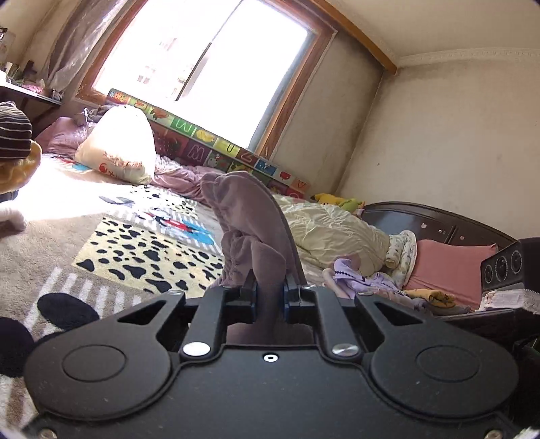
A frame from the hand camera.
> Of the two, point x=255, y=117 and point x=174, y=168, which is closest to the camera?
point x=174, y=168
> Compare the depth of point x=215, y=136 and point x=445, y=202. Which is farther?
point x=215, y=136
> Looking at this photo, what's the depth of point x=357, y=65?
about 1.96 meters
> Measure how far point x=174, y=168 and point x=357, y=65 are from each other.
about 1.92 meters
> How much distance separates the camera from point x=410, y=103?
about 1.79 meters
> In the actual world, point x=255, y=117 is how far from point x=215, y=136?
about 0.42 meters
> Judge whether point x=286, y=18 lies more than 1 meter away from the camera. Yes or no?
yes
> Give me the direct distance from point x=445, y=202 to point x=286, y=18.
about 1.93 meters
